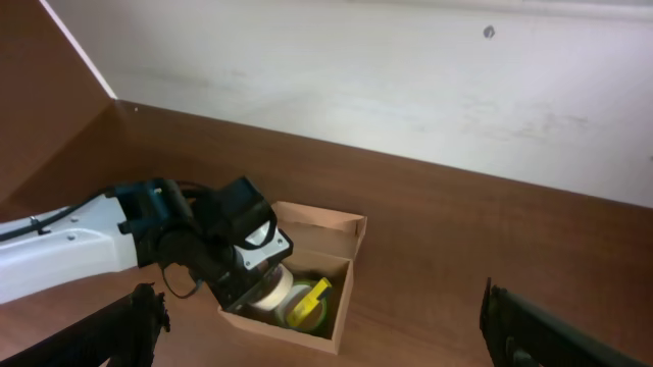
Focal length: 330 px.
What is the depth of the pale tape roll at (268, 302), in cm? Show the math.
Real size ≈ 7.8 cm
Edges: (261, 309), (289, 271)
Size in the image = √((289 - 261)² + (309 - 271)²) = 47 px
Depth = focal length · real size / size in the image = 330 · 7.8 / 47 = 54.8 cm
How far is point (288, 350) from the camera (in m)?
0.573
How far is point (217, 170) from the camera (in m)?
0.849
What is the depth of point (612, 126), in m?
0.586
